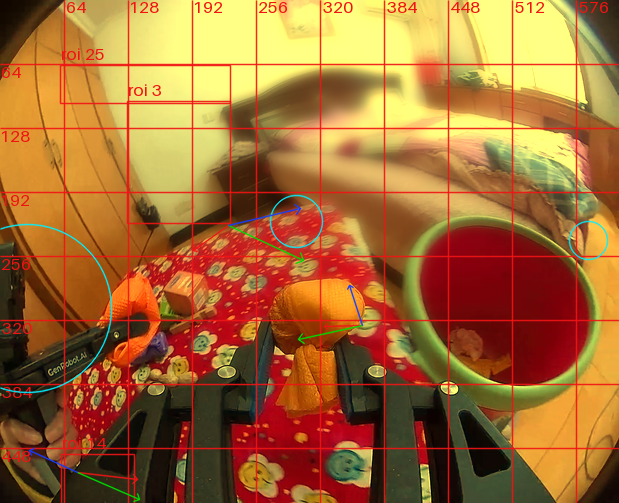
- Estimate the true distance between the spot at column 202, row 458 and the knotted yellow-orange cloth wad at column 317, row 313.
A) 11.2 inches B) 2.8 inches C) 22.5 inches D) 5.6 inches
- B
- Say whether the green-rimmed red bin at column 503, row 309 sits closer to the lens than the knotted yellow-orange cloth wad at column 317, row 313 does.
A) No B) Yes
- A
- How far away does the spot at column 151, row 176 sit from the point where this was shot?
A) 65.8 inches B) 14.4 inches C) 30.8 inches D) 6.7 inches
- A
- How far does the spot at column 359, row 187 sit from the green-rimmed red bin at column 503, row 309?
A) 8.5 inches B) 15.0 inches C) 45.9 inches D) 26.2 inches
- D
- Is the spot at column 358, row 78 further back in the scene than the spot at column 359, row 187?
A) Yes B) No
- A
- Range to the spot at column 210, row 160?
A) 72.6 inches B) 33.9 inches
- A
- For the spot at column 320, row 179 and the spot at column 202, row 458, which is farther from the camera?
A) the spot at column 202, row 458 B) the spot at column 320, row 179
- B
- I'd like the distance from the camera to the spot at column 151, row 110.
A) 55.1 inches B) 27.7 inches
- A
